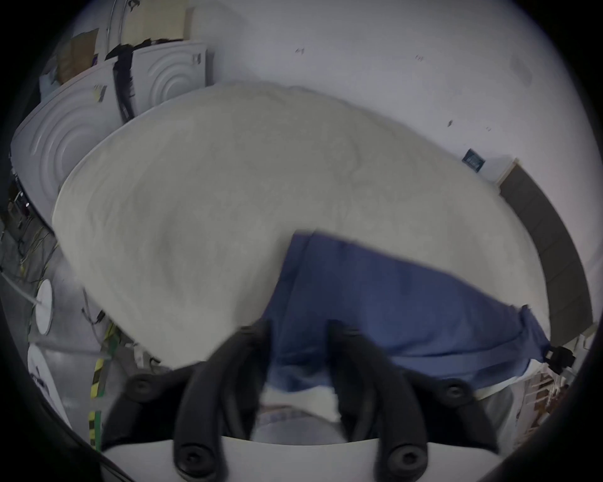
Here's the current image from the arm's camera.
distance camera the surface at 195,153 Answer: 0.252 m.
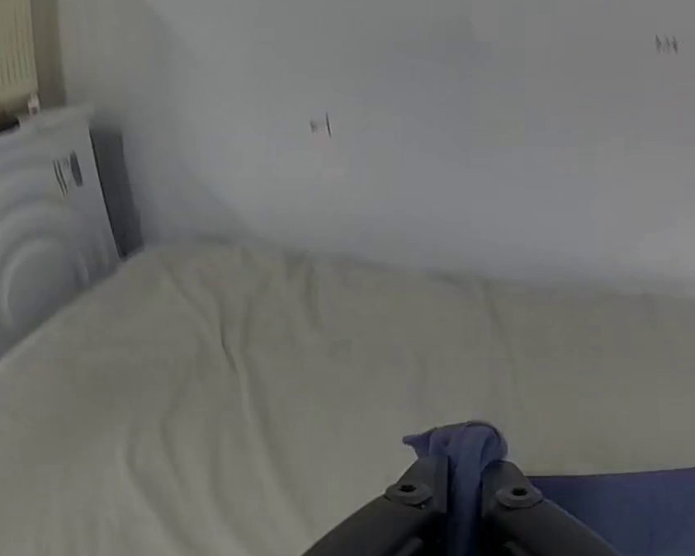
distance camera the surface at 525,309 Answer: 0.732 m.
